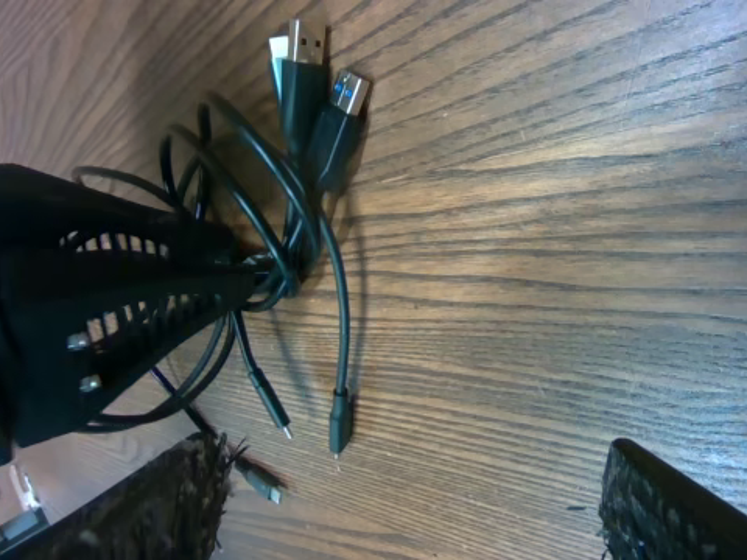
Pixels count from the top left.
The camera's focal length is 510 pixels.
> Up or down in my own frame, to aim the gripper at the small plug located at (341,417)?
You'd move down.
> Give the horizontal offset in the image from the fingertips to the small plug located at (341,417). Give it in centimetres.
Maybe 3.7 cm left.
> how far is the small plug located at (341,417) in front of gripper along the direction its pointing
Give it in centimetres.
Roughly 10.8 cm.
